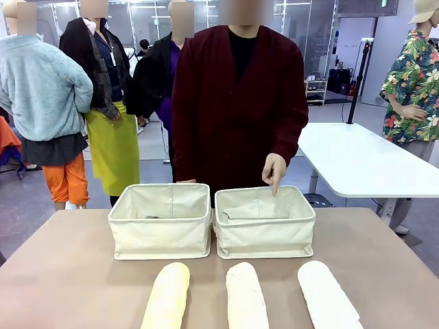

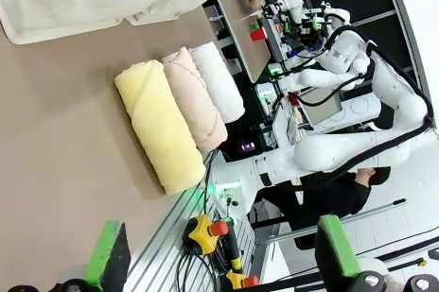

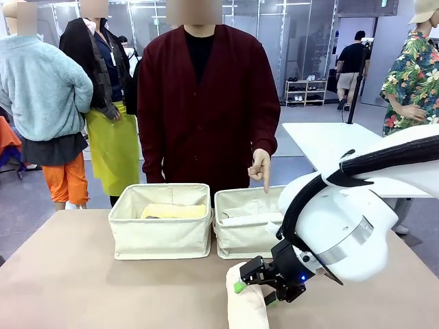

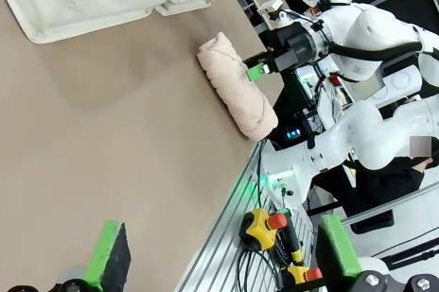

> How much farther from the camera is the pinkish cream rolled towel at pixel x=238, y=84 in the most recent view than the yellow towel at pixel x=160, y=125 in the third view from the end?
10.6 centimeters.
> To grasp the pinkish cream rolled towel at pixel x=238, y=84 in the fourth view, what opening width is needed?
Roughly 6.6 centimeters.
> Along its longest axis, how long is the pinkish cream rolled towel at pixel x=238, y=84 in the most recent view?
Roughly 21.3 centimeters.
